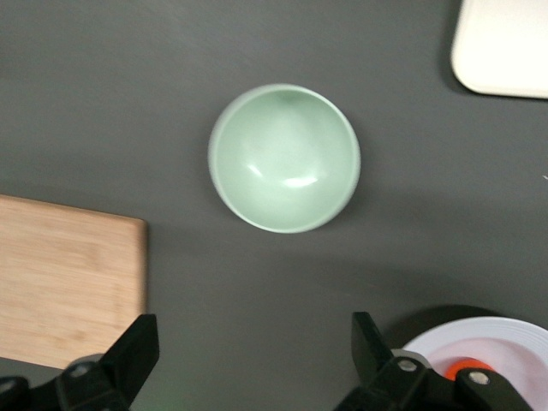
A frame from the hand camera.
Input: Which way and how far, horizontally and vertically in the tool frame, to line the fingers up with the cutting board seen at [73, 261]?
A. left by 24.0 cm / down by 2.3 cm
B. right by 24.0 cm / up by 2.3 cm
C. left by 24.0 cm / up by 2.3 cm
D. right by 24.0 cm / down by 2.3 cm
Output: A
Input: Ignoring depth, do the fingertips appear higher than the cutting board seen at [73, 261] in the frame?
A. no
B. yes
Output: A
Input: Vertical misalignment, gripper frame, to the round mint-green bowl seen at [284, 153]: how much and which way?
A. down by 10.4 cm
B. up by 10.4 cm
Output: B
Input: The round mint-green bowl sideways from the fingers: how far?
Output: Right by 1.8 cm.
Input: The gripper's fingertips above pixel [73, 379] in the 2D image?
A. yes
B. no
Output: A
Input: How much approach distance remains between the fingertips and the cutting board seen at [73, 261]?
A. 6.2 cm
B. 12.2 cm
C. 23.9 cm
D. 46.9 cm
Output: C
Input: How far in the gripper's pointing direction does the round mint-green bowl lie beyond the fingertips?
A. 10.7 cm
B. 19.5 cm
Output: B
